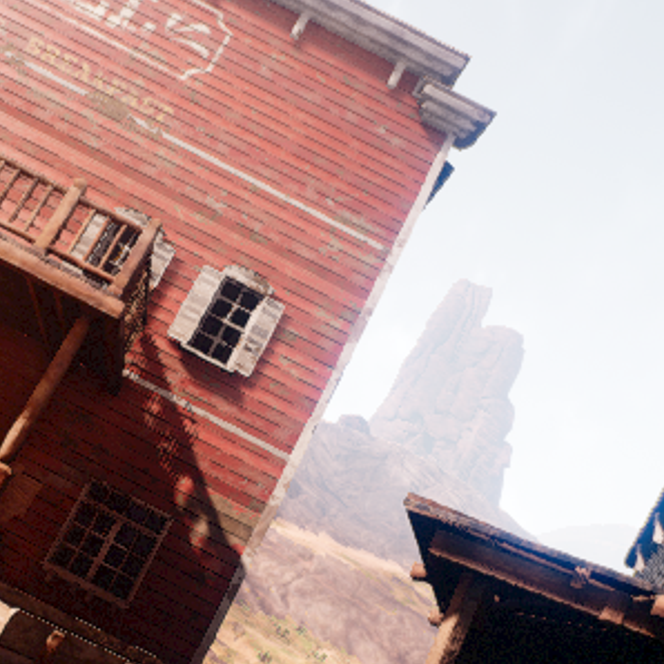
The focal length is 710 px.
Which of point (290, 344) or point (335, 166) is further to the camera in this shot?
point (335, 166)

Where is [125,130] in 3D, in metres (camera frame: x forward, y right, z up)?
(12.25, -3.53, 3.34)

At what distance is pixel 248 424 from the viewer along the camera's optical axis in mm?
11054

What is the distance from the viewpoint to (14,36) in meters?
12.3

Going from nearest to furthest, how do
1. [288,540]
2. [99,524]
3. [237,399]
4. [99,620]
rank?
[99,620] < [237,399] < [99,524] < [288,540]

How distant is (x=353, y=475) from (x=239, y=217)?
64221 millimetres

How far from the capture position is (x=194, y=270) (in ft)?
38.5

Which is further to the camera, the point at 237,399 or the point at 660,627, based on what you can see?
the point at 237,399

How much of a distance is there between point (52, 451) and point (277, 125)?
6.82 m

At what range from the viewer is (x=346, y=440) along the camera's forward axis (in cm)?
7789

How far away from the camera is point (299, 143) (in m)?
13.1

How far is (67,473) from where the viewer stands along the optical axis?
999cm

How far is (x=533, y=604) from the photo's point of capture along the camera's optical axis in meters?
6.24

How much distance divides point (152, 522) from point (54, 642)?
631cm

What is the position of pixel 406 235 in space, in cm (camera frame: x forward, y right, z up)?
(1300, 113, 154)

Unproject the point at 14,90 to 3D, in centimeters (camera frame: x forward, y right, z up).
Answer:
(1193, -535, 401)

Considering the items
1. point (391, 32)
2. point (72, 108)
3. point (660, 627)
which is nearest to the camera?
point (660, 627)

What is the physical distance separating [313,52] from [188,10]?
232 centimetres

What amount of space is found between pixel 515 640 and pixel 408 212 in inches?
285

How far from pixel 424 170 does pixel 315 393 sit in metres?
4.57

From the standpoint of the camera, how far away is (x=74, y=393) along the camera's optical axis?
411 inches

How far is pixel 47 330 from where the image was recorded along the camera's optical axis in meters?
9.36

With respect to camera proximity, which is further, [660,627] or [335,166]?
[335,166]
